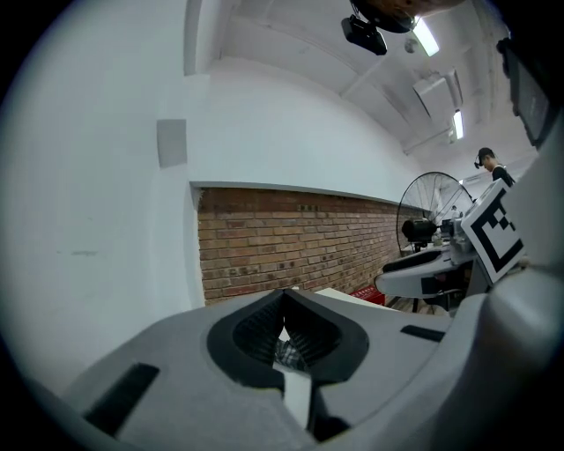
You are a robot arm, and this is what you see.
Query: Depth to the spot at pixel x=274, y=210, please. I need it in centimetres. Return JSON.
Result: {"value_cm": 93.2}
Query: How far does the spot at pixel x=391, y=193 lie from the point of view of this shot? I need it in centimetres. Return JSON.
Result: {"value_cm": 150.2}
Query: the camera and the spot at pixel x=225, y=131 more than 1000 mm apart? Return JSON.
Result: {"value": false}
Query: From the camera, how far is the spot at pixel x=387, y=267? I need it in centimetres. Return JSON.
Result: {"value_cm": 18.1}
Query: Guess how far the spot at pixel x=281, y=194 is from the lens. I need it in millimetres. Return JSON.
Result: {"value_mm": 975}
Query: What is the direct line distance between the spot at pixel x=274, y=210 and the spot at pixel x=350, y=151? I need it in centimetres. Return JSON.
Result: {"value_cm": 106.7}
